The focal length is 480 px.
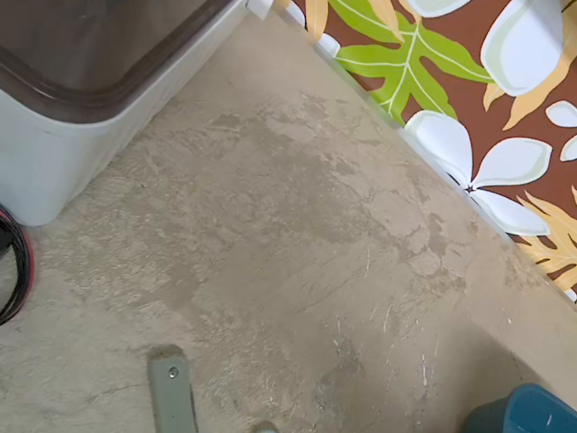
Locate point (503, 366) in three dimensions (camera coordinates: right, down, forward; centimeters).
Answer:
(22.7, 14.8, 46.5)

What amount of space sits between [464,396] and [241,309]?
0.748ft

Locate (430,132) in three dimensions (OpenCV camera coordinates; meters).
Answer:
(0.173, -0.095, 0.553)

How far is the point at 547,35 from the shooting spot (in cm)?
41.8

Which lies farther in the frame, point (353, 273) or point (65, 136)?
point (353, 273)

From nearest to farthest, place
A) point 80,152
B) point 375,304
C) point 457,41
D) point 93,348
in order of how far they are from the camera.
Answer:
point 80,152 < point 93,348 < point 375,304 < point 457,41

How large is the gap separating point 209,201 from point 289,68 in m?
0.167

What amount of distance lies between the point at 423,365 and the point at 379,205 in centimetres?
14.9

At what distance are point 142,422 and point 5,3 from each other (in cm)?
21.6

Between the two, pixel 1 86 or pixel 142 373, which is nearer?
pixel 1 86

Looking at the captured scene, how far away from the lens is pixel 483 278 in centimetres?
50.2

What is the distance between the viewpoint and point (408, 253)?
46.1 cm

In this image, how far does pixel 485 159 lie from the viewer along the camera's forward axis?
0.539m

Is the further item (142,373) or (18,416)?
(142,373)

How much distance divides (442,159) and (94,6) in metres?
0.470

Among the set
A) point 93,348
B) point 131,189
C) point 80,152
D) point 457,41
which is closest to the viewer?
point 80,152

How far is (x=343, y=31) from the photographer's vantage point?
524 millimetres

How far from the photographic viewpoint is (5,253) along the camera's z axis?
30.3 centimetres

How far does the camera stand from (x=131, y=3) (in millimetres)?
175

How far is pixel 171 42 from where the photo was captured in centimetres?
23.0

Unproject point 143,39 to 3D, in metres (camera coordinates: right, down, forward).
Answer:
(-0.052, -0.064, 0.203)

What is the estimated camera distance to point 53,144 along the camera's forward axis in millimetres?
225

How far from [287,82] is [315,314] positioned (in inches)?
8.23
